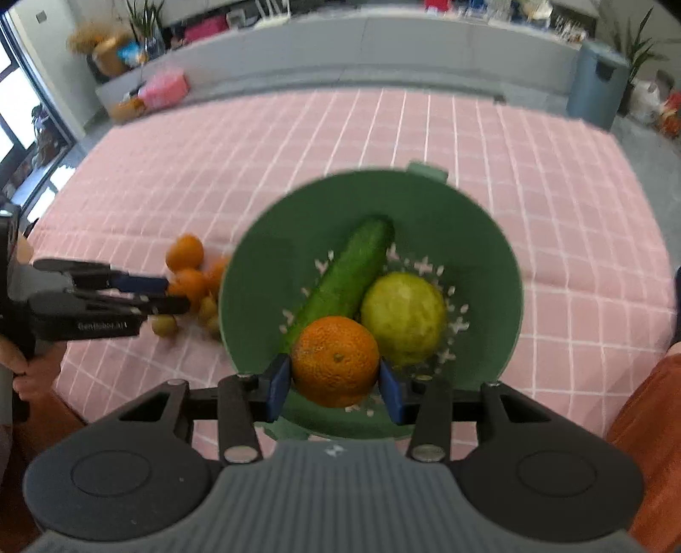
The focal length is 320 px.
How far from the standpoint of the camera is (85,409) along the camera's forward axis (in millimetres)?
256

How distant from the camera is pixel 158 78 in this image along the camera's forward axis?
1550mm

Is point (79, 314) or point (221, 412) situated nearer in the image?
point (221, 412)

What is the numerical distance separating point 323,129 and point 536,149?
0.297 meters

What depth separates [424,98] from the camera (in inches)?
16.57

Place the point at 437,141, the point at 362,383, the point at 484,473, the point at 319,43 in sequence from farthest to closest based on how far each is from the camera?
the point at 319,43
the point at 437,141
the point at 362,383
the point at 484,473

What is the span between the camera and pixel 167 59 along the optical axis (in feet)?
4.747

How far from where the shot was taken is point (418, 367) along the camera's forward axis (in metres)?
0.228

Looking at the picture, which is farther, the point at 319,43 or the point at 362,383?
the point at 319,43

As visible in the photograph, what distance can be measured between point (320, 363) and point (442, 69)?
1.675m

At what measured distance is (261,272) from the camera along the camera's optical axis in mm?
241

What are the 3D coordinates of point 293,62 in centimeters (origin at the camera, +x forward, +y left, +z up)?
(141.9, 23.8, 122.9)

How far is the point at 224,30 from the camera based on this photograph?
141.1 centimetres

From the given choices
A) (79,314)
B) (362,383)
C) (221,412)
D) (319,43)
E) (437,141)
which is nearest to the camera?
(221,412)

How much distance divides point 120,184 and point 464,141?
562 mm

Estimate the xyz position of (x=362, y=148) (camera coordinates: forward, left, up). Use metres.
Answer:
(0.374, -0.033, 0.175)

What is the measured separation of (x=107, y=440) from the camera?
50 millimetres

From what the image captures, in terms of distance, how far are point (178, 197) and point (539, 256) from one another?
446 millimetres

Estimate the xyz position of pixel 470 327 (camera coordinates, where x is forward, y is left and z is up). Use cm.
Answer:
(22.3, -10.0, -3.0)

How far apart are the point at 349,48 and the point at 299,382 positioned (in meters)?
1.699

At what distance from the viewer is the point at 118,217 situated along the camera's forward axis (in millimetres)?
403

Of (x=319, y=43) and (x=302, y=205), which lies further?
(x=319, y=43)

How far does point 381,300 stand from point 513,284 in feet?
0.276
